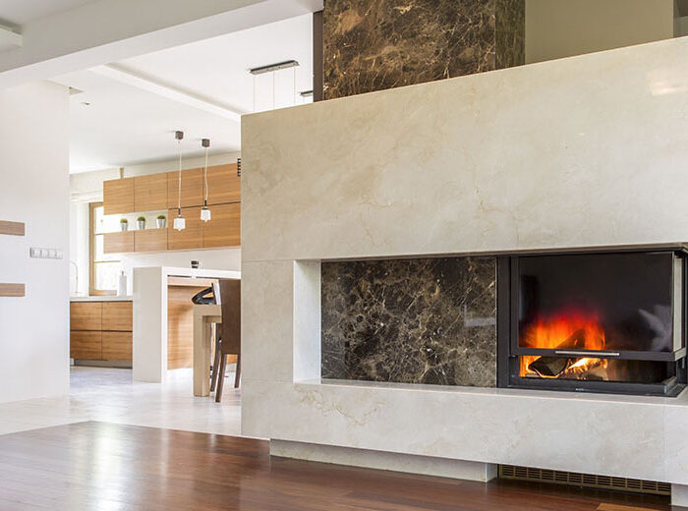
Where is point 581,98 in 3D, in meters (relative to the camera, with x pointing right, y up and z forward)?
(0.88, 0.58, 2.64)

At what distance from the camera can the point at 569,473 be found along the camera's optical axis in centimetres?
276

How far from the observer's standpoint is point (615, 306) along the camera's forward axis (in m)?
2.78

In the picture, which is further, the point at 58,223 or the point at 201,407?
the point at 58,223

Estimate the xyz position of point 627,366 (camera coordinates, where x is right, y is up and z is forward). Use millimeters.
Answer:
(1156, -451, 2898)

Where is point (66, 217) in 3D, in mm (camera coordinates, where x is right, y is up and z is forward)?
(-2313, 315, 5922)

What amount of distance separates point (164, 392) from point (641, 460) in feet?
13.6

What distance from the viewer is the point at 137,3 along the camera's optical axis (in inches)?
168

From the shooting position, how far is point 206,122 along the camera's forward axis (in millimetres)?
7234

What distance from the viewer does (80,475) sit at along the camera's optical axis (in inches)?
115

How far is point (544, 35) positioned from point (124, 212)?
6.78 metres

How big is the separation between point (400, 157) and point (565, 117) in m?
0.70

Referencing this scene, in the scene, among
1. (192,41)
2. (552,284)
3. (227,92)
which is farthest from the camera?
(227,92)

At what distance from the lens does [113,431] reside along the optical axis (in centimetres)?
394

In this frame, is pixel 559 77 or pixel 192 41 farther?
pixel 192 41

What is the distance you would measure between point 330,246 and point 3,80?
3275 millimetres

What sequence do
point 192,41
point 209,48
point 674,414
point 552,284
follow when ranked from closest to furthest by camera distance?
1. point 674,414
2. point 552,284
3. point 192,41
4. point 209,48

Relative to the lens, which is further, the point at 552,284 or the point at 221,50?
the point at 221,50

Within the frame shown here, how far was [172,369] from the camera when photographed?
704 centimetres

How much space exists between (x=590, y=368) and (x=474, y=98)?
120cm

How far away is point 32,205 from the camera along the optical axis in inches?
223

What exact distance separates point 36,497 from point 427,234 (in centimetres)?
179

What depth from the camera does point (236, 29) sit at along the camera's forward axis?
13.6 feet
